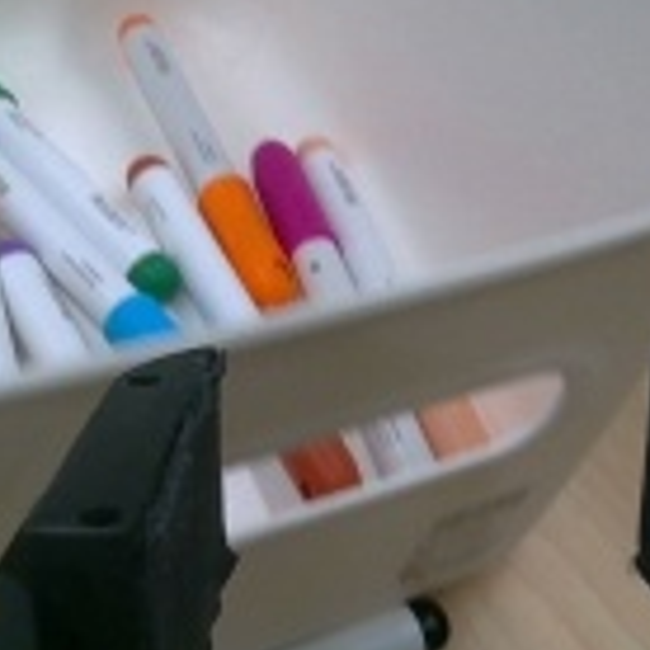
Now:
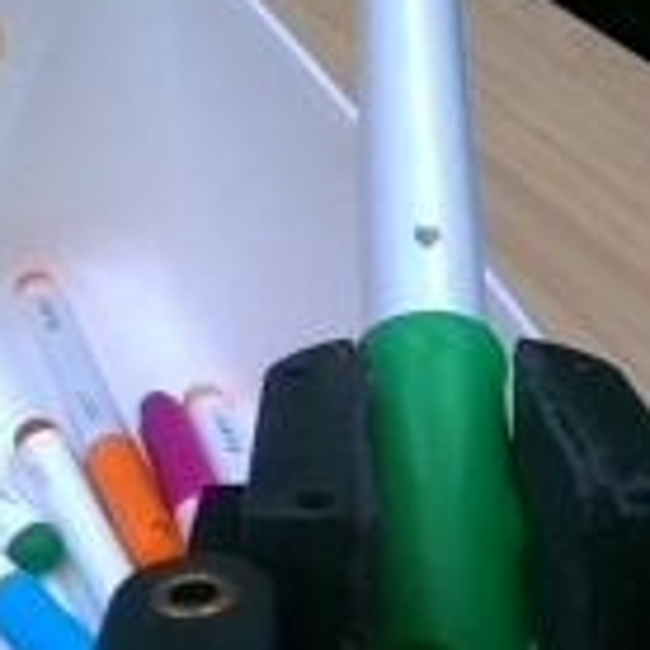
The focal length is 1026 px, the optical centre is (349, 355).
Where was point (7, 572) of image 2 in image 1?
[128, 295]
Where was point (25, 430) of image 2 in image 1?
[138, 166]
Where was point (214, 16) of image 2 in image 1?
out of view
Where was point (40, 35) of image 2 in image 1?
out of view
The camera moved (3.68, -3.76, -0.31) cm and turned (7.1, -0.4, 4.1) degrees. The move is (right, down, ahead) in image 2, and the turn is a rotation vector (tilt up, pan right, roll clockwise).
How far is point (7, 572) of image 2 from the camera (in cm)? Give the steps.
Same point in image 1: (128, 295)
Lens distortion: small
Corrected for the turn = (128, 295) rotated by (-7.1, 0.4, -4.1) degrees = (136, 438)
Disparity in y = 438 - 572 = -134 px
Pixels from centre = 438 - 355 = 83 px
Depth = (focal length * move down - pixels from centre * move ahead) / disparity = (1026 * (-3.76) - 83 * (-0.31)) / (-134) = (-3857.76 - (-25.73)) / (-134) = -3832.03 / (-134) = 28.6 cm
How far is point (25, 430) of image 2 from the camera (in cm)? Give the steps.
Same point in image 1: (138, 166)
Lens distortion: small
Corrected for the turn = (138, 166) rotated by (-7.1, 0.4, -4.1) degrees = (140, 310)
Disparity in y = 310 - 430 = -120 px
Pixels from centre = 310 - 355 = -45 px
Depth = (focal length * move down - pixels from centre * move ahead) / disparity = (1026 * (-3.76) - (-45) * (-0.31)) / (-120) = (-3857.76 - 13.95) / (-120) = -3871.71 / (-120) = 32.3 cm
